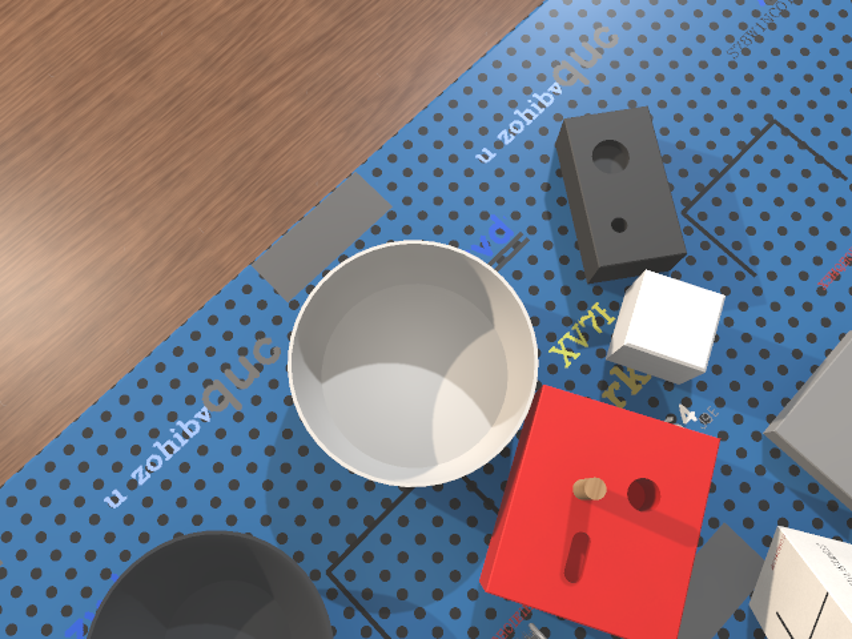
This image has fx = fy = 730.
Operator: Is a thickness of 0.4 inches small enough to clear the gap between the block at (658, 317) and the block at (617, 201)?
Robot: no
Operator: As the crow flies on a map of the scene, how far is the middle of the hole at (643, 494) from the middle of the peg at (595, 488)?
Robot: roughly 0.8 inches
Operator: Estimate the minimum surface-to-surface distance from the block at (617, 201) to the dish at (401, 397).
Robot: roughly 1.4 inches
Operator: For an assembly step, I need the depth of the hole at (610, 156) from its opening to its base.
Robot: roughly 0.2 inches
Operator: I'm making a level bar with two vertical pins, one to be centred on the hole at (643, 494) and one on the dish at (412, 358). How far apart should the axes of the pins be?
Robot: roughly 3.7 inches
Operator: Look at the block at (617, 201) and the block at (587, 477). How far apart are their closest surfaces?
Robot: roughly 2.1 inches
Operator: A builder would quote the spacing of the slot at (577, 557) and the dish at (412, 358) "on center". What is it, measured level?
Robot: roughly 3.5 inches
